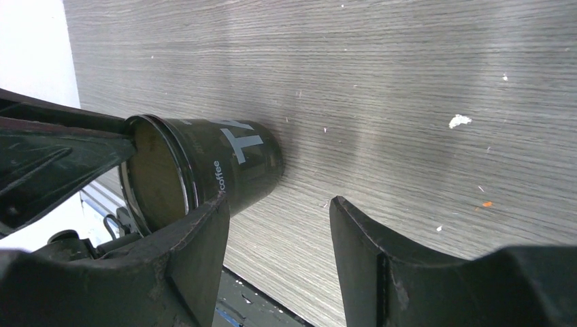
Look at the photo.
1. how far is the hand from the outer cup at column 201, row 157 at the finger tips
Use cm.
5 cm
